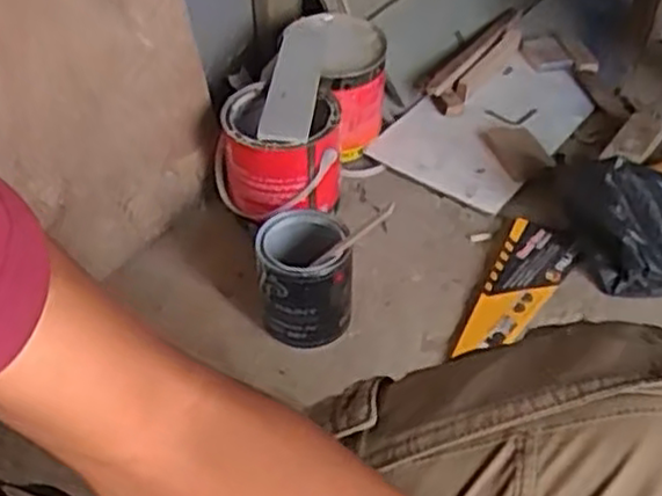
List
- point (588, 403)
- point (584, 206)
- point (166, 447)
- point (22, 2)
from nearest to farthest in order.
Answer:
1. point (166, 447)
2. point (588, 403)
3. point (22, 2)
4. point (584, 206)

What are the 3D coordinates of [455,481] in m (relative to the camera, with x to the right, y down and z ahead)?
(0.058, 0.110, 0.386)

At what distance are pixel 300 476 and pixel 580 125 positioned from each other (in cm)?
106.0

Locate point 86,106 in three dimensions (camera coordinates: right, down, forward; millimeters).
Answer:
(-275, -160, 905)

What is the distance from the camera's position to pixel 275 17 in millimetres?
1221

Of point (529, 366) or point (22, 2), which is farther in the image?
point (22, 2)

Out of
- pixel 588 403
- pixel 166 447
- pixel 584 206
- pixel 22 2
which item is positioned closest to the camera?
pixel 166 447

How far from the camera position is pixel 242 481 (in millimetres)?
334

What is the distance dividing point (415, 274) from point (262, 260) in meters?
0.23

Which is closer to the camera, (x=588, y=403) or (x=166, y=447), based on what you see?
(x=166, y=447)

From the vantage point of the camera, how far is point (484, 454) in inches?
15.09

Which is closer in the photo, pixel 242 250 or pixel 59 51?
pixel 59 51

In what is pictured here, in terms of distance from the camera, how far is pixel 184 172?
1084mm

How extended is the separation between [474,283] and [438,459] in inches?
25.77

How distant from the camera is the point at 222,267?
3.492ft

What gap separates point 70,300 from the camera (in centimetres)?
30.5

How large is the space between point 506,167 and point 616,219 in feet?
0.80

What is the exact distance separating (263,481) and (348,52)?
2.872 feet

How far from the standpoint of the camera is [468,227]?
3.589 ft

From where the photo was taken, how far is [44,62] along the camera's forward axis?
0.84 m

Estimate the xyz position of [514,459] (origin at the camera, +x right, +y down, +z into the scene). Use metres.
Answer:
(0.084, 0.097, 0.378)

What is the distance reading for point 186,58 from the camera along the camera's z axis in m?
1.04

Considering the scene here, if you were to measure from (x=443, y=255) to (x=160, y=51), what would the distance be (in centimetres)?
43.9
